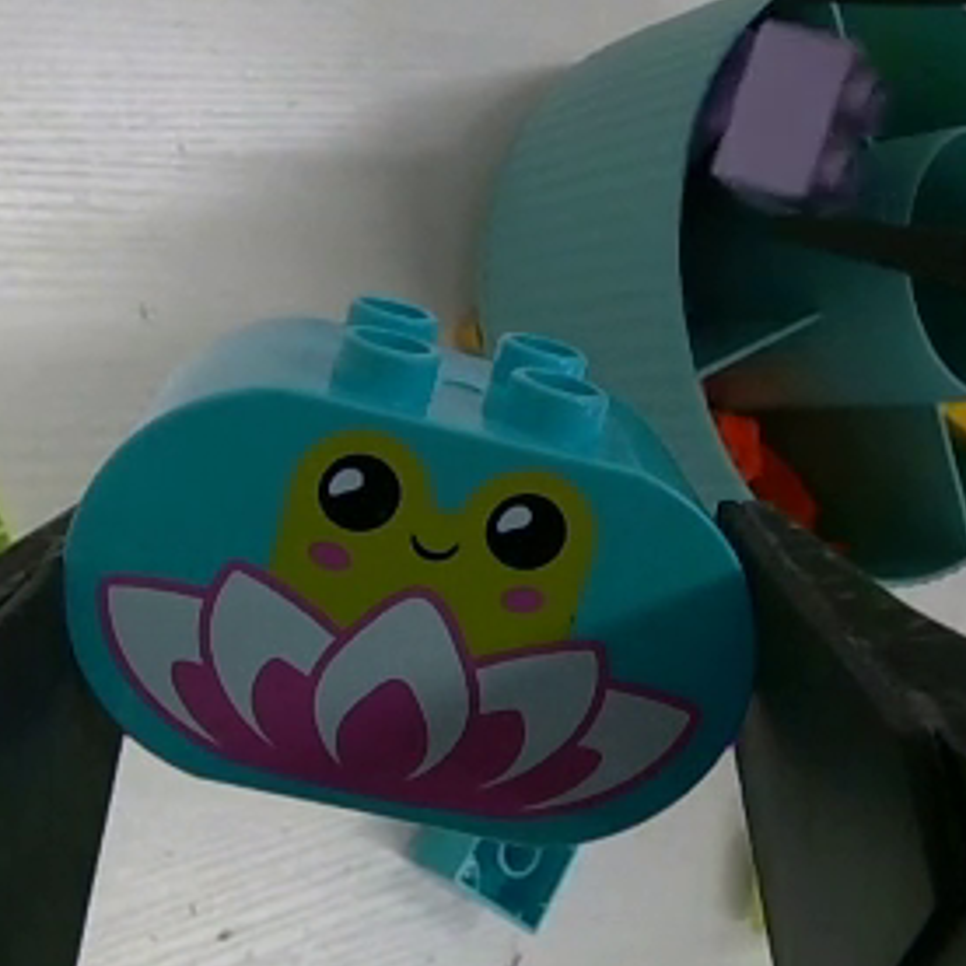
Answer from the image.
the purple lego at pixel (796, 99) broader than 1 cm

yes

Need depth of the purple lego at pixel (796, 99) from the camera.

roughly 276 mm

